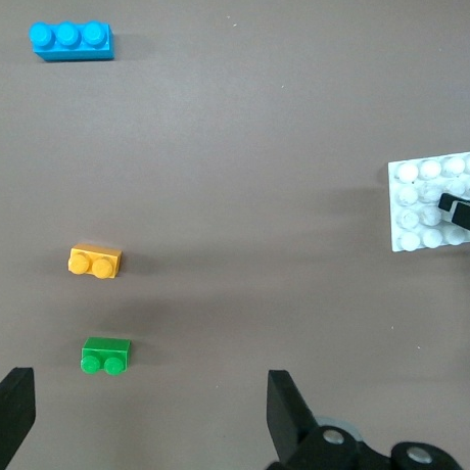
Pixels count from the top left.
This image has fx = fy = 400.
**Question:** As seen from the camera, a string stretched from the blue three-stud brick at pixel [72, 39] to the gripper would run in which direction, right or left?
**Answer:** right

**Question:** Tapping the blue three-stud brick at pixel [72, 39] on its left edge sends it which way, toward the centre or away from the centre of the image?
**Answer:** toward the centre

**Question:** If the right half of the photo were blacked out, could you still see the green two-stud brick at pixel [106, 355]?
**Answer:** yes

